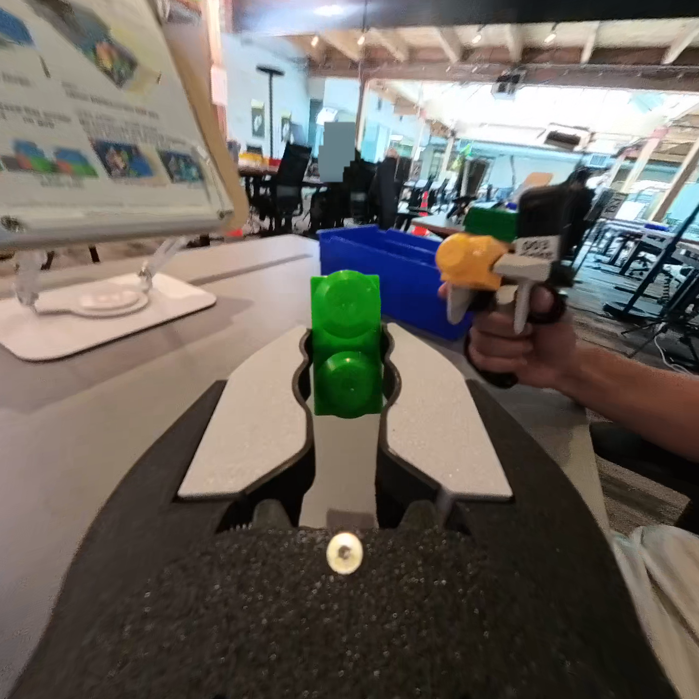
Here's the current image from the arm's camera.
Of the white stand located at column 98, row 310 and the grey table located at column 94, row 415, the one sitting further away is the white stand.
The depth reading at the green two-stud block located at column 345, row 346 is 12 centimeters.
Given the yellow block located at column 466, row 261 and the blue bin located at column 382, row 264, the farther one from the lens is the blue bin.
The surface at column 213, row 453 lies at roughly 7 centimeters from the camera.
